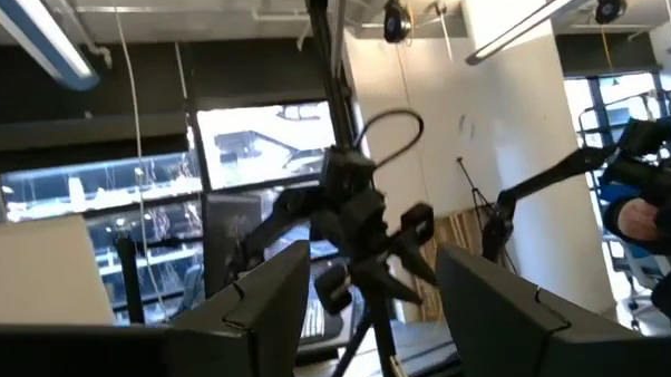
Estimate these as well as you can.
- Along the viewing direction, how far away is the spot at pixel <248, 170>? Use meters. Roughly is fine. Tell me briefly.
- About 3.6 metres from the camera.
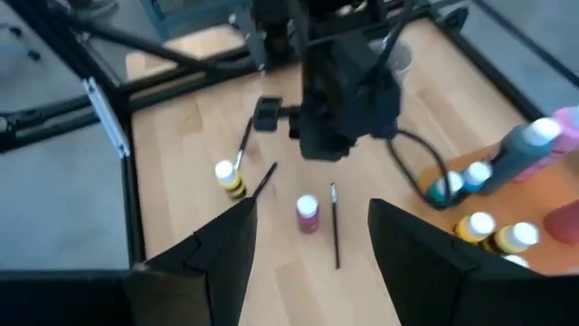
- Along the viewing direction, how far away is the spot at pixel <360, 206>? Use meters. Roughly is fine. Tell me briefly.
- About 0.5 metres from the camera.
